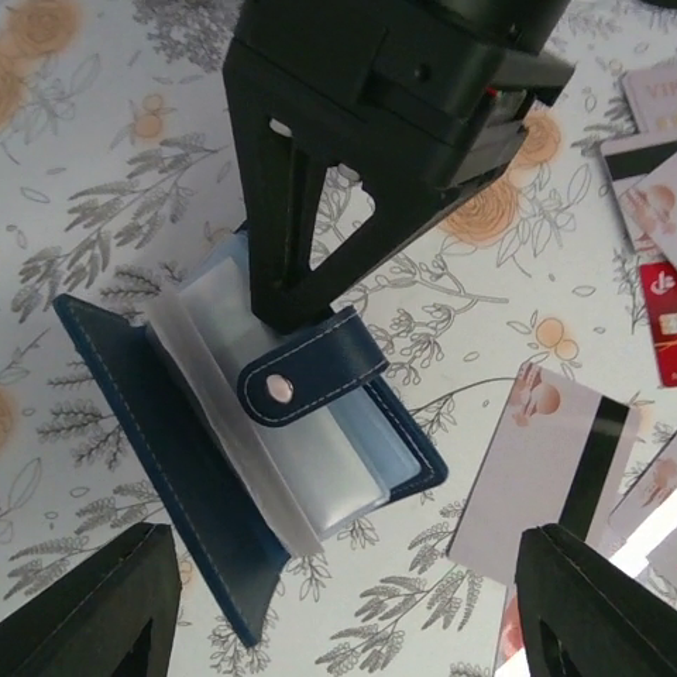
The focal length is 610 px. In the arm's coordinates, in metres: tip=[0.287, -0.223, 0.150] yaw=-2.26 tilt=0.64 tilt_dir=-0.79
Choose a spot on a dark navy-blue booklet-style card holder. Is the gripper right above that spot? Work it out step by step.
Dark navy-blue booklet-style card holder: at (260, 504)
Going straight down, the gripper lands at: (330, 509)
Offset right in the picture: about -0.022 m
Offset up in the picture: about 0.001 m
Picture right, in the arm's axes = (cos(yaw), sin(yaw)) = (cos(-2.26), sin(-2.26)) = (-0.636, -0.772)
Picture up, in the arm's axes = (-sin(yaw), cos(yaw)) = (0.772, -0.636)
Move = offset right * picture right + offset up * picture up = -0.022 * (-0.636, -0.772) + 0.001 * (0.772, -0.636) = (0.015, 0.016) m
Target = tip + move = (0.287, -0.223) + (0.015, 0.016) = (0.302, -0.207) m
Length of the move = sqrt(0.015^2 + 0.016^2) = 0.022 m
Lined up (within 0.02 m)? 0.022 >= 0.02, so no
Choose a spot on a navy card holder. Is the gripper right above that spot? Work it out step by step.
Navy card holder: at (326, 358)
Going straight down, the gripper lands at: (330, 509)
Offset right in the picture: about -0.001 m
Offset up in the picture: about 0.044 m
Picture right, in the arm's axes = (cos(yaw), sin(yaw)) = (cos(-2.26), sin(-2.26)) = (-0.636, -0.772)
Picture up, in the arm's axes = (-sin(yaw), cos(yaw)) = (0.772, -0.636)
Move = offset right * picture right + offset up * picture up = -0.001 * (-0.636, -0.772) + 0.044 * (0.772, -0.636) = (0.035, -0.027) m
Target = tip + move = (0.287, -0.223) + (0.035, -0.027) = (0.322, -0.250) m
Length of the move = sqrt(0.035^2 + (-0.027)^2) = 0.044 m
Lined up (within 0.02 m)? 0.044 >= 0.02, so no
